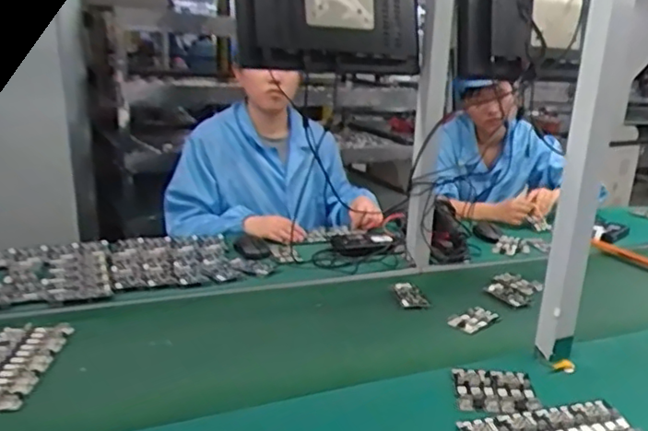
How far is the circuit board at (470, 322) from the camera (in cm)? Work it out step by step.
Edge pixels: (447, 323), (499, 316)
Physical size ≈ 9.5 cm
Size in pixels = √((499 − 447)² + (323 − 316)²) = 52 px
Focal length ≈ 610 px
Distance = focal length × physical size / size in pixels = 610 × 9.5 / 52 = 111.4 cm
